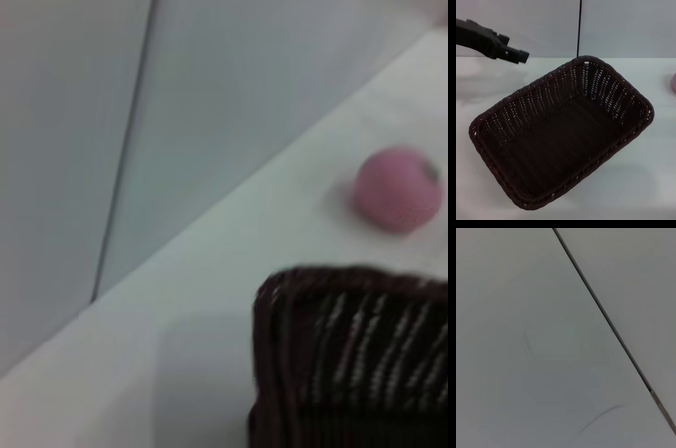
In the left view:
Edge to edge, how wide is the peach at 398,188? Round it. ~0.06 metres
What's the camera's distance to the peach at 398,188? Round it. ~0.49 metres
How far from the camera would you say the basket at 370,361 is? Round it. ~0.38 metres
